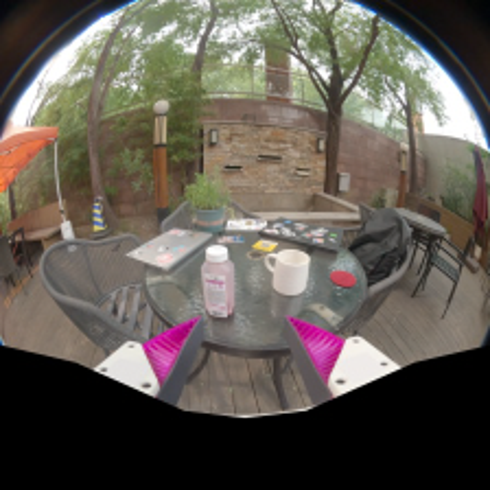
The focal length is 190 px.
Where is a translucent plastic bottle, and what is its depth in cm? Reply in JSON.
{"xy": [217, 272], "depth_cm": 35.9}
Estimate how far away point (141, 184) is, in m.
2.561
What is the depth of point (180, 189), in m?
3.387
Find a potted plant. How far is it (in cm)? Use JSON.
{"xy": [208, 195], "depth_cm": 80.3}
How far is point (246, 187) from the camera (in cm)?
364.6
